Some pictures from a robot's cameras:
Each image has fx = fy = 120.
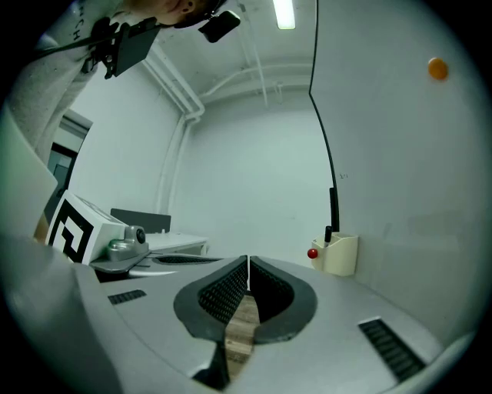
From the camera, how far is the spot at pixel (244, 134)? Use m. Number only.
1.86

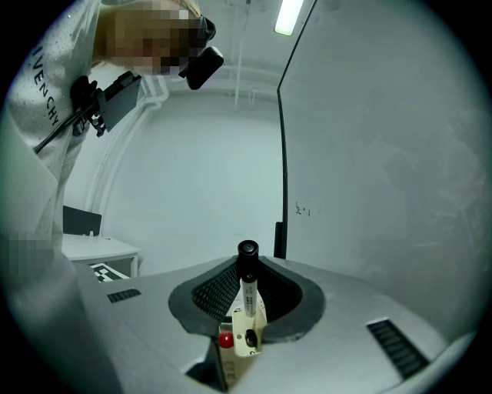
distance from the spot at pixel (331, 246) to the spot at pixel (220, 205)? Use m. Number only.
1.27

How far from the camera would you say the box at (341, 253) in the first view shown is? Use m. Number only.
0.24

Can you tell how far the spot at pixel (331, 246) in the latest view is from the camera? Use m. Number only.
0.12

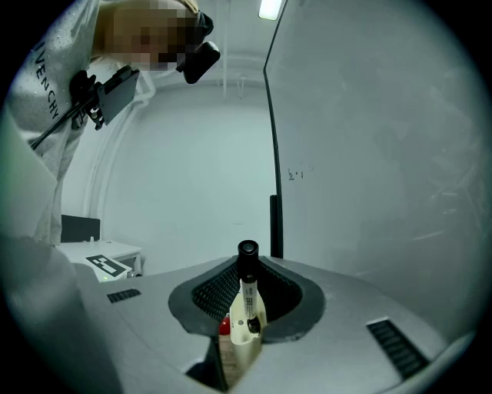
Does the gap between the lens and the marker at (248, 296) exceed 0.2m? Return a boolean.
False

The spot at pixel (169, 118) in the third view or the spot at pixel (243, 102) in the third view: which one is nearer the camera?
spot at pixel (169, 118) in the third view

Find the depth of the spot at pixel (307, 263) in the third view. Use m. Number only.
0.13

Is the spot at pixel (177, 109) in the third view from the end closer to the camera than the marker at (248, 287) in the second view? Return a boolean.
False

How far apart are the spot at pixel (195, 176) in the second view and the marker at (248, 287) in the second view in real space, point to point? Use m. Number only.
1.47

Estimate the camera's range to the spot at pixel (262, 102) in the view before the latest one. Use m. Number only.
1.96

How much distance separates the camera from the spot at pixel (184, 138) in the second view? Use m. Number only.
1.51

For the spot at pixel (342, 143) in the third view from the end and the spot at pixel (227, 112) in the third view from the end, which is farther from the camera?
spot at pixel (227, 112) in the third view from the end

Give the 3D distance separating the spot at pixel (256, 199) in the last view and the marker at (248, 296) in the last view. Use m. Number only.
1.26

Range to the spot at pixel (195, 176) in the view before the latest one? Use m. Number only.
1.38

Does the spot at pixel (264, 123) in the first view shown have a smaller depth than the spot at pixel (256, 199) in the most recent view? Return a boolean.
False

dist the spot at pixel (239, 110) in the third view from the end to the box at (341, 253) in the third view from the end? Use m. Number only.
2.64

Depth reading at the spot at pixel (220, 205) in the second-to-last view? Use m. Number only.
1.32

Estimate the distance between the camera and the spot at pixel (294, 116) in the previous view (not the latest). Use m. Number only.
0.25

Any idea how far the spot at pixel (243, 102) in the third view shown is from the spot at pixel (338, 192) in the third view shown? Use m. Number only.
2.29

